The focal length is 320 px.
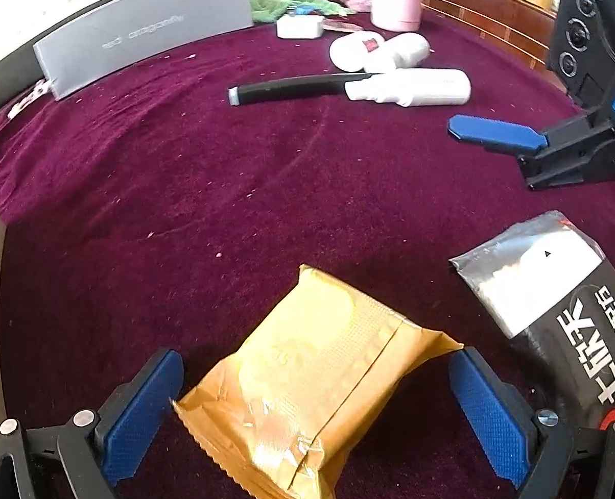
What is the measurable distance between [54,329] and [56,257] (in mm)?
48

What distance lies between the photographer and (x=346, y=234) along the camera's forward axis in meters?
0.142

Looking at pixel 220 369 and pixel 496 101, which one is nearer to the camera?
pixel 220 369

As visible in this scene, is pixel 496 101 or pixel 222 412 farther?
pixel 496 101

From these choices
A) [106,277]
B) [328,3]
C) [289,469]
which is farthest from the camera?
[328,3]

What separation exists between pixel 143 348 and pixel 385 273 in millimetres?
108

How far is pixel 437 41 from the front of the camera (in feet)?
1.026

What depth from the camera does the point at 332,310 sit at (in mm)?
96

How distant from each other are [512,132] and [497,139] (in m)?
0.012

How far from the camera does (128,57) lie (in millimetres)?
294

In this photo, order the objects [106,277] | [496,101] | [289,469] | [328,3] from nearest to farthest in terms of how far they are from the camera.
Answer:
[289,469] < [106,277] < [496,101] < [328,3]

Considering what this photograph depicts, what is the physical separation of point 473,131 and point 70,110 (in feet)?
1.278

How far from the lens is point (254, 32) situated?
32.6 cm

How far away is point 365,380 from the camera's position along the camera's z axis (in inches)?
3.19

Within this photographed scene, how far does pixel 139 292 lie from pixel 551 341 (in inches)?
6.72

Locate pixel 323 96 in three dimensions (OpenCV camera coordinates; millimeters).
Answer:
(11, -117, 217)

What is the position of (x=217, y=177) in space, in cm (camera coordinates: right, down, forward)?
(-5.1, -4.1, 16.8)

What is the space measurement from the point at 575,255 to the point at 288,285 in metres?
0.121

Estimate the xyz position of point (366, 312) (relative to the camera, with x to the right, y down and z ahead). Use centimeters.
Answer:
(1.8, 1.9, 9.2)

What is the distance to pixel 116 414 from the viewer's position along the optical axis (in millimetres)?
65

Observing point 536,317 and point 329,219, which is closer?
point 536,317

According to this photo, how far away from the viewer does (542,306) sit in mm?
90

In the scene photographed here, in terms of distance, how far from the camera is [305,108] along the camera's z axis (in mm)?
207
